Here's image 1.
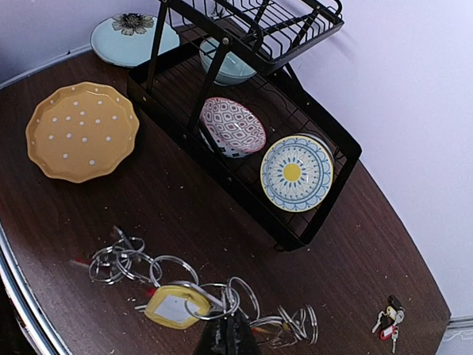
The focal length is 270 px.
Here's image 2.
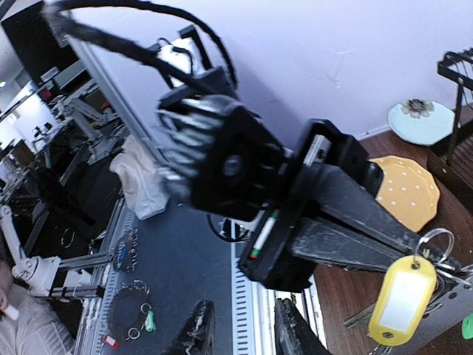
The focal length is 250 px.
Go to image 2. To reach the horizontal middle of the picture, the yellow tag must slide left.
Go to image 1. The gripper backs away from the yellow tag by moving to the right.
